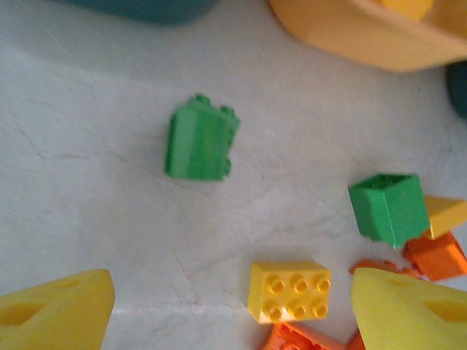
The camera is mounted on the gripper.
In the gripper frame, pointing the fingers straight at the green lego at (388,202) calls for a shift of 10 cm right and 2 cm down.
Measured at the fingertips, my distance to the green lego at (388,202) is 13 cm.
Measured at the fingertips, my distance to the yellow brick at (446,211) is 18 cm.
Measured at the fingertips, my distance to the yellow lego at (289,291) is 9 cm.
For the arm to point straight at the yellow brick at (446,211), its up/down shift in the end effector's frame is 4 cm down.
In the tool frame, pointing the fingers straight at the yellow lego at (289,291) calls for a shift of 4 cm right and 7 cm down.
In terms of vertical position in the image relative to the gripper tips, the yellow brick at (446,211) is further up.
